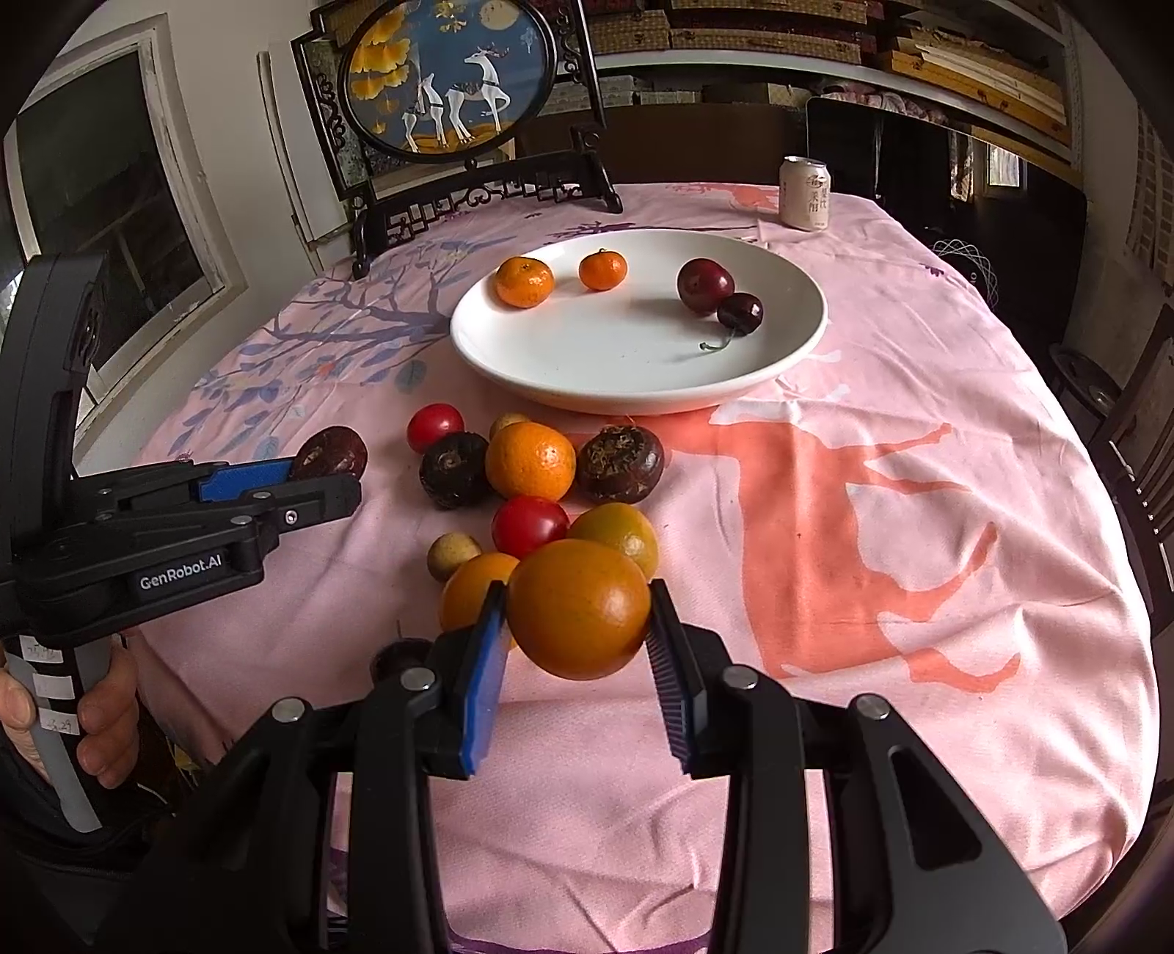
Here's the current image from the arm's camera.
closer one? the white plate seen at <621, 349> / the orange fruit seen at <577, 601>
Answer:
orange fruit
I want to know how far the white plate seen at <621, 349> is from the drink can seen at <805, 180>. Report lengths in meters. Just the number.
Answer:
0.37
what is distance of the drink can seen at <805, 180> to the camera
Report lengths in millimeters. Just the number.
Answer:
393
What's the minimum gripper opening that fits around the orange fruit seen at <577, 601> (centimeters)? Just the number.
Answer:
3
